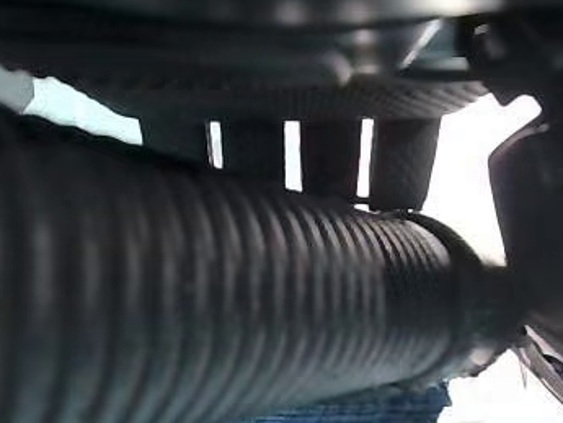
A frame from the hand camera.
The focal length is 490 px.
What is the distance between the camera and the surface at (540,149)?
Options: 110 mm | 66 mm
66 mm
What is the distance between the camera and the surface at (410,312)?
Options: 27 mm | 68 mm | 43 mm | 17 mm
68 mm
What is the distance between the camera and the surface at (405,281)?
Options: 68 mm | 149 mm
68 mm
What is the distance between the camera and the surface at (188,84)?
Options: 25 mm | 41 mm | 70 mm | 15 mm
70 mm
